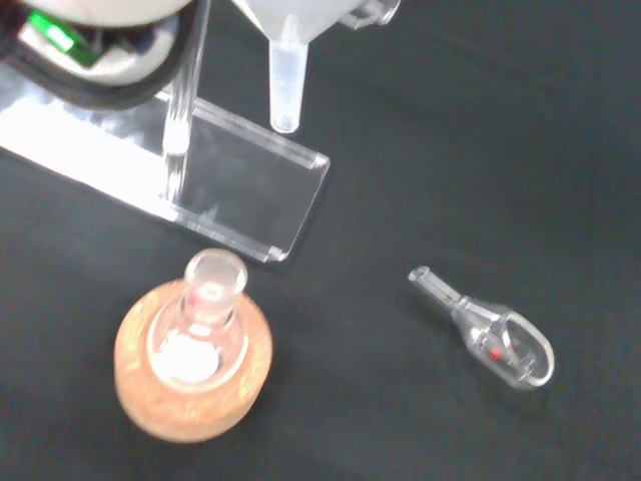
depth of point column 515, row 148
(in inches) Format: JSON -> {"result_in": 20.5}
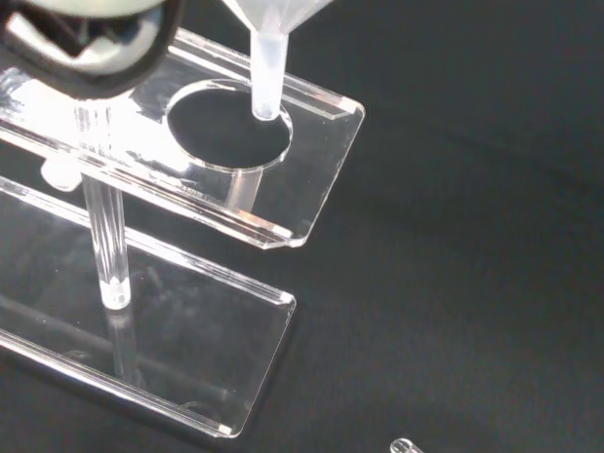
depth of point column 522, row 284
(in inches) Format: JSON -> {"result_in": 16.7}
